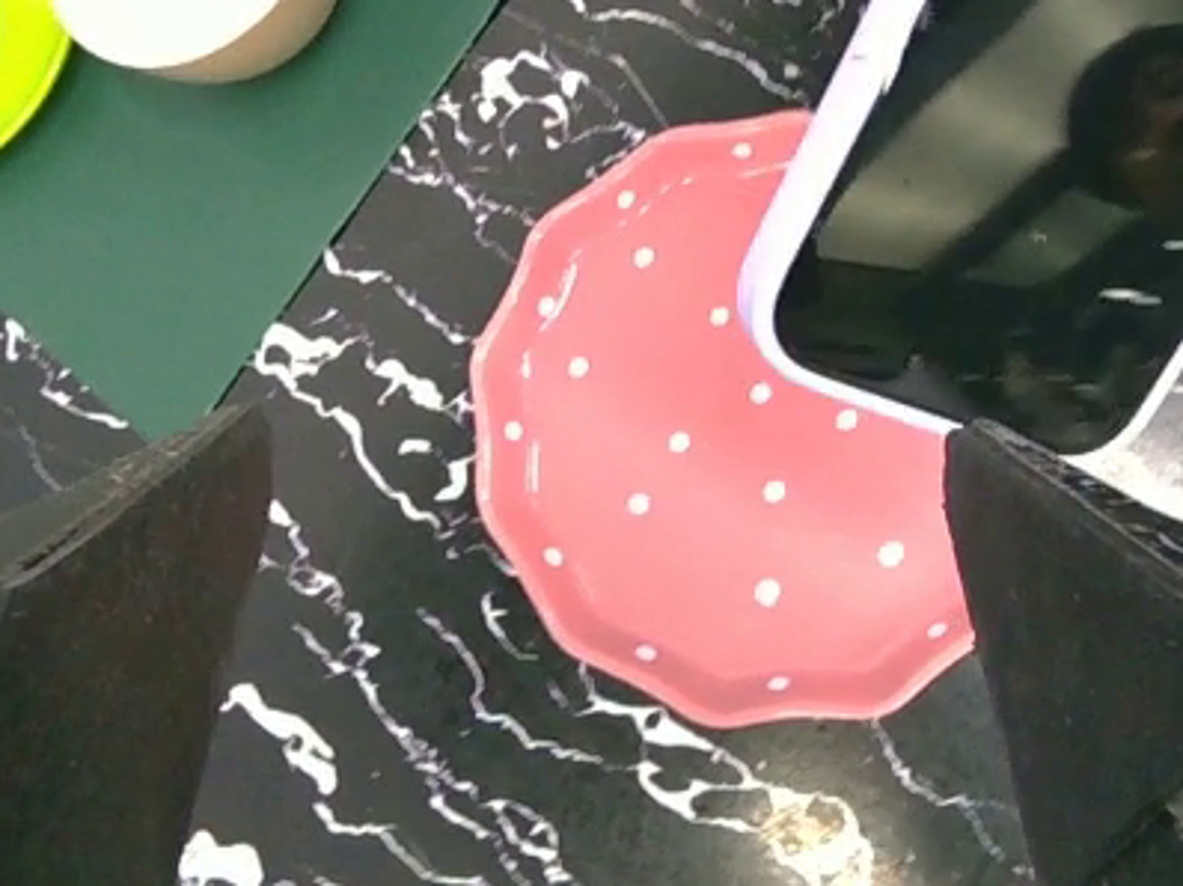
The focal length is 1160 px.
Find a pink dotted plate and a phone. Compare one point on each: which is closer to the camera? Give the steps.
Pink dotted plate: pixel (726, 536), depth ≈ 37.8 cm
Phone: pixel (1089, 84), depth ≈ 16.8 cm
Depths: 16.8 < 37.8
Closer: phone
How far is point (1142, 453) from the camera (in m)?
0.361
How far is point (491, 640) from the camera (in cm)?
39.9
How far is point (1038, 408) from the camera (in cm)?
18.6
